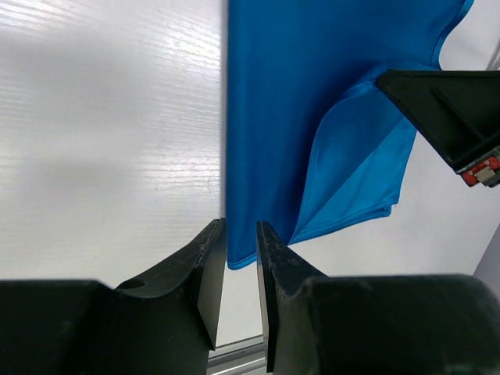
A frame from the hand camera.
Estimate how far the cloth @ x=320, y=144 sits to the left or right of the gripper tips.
That's 7.0 cm right.

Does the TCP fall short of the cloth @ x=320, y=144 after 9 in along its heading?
no

